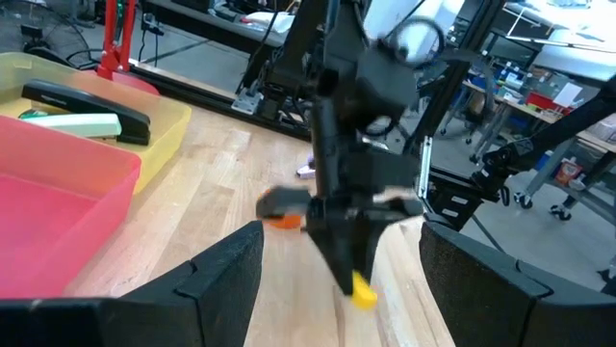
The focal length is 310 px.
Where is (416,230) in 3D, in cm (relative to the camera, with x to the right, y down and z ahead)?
(18.4, 9.3, 54.0)

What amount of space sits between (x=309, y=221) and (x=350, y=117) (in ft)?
0.35

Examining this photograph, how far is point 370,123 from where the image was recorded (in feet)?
0.98

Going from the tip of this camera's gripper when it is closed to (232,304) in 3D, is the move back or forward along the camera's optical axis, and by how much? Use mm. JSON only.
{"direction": "back", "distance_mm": 33}

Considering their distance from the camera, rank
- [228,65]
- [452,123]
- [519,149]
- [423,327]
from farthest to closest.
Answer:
[452,123] > [228,65] > [519,149] > [423,327]

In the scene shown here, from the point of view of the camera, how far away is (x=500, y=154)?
0.79 meters

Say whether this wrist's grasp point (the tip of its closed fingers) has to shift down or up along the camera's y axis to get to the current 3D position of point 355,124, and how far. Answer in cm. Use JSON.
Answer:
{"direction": "up", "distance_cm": 7.0}

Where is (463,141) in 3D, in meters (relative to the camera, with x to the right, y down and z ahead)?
(2.432, -0.568, 4.932)

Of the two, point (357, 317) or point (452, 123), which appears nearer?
point (357, 317)

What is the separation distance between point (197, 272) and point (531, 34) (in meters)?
6.03

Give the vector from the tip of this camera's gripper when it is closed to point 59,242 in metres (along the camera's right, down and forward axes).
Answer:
(-0.183, 0.026, 0.102)

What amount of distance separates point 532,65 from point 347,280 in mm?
5761

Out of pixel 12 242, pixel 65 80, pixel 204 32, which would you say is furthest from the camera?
pixel 204 32

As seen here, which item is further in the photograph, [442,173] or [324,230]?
[442,173]

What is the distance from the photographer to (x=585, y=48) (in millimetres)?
4245

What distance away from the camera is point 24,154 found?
323 mm

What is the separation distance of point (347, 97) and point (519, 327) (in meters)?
0.25

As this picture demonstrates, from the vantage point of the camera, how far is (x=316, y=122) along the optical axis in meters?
0.33

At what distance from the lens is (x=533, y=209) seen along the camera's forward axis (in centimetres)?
365.3

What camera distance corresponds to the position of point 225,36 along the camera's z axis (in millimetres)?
977

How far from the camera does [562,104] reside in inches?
150.38

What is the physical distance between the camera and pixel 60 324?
36 mm

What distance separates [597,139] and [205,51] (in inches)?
177.55

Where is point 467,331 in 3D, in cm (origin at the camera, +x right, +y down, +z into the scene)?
(4.0, 4.0, 8.0)

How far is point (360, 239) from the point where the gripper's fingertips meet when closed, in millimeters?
221

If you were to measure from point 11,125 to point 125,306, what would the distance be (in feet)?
1.29

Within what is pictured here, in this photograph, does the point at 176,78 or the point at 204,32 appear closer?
the point at 176,78
